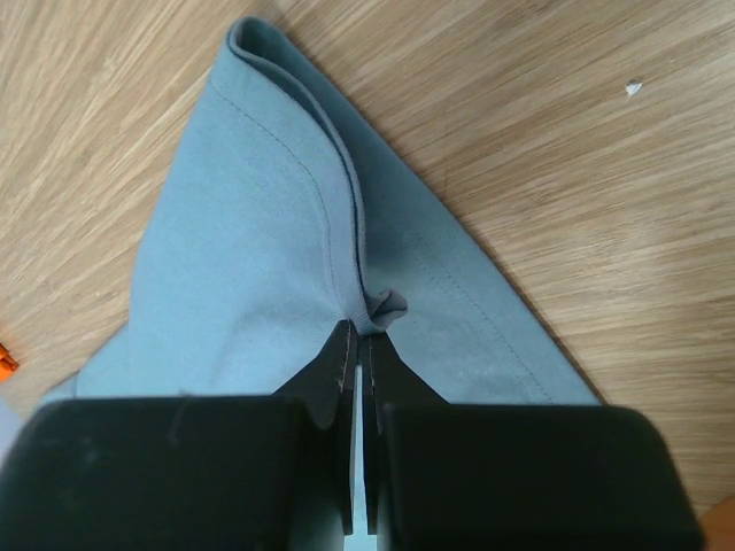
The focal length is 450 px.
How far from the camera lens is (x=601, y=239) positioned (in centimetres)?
14.3

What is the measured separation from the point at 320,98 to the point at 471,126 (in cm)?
5.5

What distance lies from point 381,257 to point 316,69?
0.240ft

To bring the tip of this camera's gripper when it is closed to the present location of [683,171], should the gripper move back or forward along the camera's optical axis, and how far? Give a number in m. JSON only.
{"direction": "back", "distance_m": 0.026}

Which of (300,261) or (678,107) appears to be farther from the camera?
(300,261)

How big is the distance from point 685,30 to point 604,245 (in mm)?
61

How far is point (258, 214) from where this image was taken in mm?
198

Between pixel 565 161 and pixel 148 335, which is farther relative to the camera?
pixel 148 335

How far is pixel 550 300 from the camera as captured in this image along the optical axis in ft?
0.536

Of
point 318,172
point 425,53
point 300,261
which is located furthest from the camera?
point 300,261

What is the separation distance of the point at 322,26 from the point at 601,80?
0.089 metres

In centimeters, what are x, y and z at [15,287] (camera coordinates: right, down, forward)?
(-32.8, 1.2, 41.3)

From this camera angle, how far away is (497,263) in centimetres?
16.6

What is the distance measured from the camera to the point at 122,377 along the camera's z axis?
386mm

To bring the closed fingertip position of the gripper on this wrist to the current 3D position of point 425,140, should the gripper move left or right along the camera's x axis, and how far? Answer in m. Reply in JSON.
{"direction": "right", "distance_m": 0.022}

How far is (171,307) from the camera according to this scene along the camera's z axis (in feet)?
0.907

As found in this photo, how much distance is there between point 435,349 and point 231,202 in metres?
0.112

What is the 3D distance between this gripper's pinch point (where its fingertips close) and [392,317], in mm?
13

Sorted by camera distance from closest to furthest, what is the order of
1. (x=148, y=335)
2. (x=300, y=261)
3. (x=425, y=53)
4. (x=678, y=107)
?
1. (x=678, y=107)
2. (x=425, y=53)
3. (x=300, y=261)
4. (x=148, y=335)

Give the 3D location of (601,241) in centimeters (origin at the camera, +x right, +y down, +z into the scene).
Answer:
(7.5, -1.1, 14.4)

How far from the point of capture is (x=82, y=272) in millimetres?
332

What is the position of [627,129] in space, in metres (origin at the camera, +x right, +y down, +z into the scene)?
(0.072, -0.041, 0.124)

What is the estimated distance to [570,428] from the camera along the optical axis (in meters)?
0.034

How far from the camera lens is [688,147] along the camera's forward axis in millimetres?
120

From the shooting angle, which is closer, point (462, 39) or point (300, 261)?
point (462, 39)

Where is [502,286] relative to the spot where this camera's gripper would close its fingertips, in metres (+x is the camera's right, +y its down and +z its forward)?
(0.052, -0.014, 0.018)

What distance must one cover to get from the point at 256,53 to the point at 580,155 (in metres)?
0.116
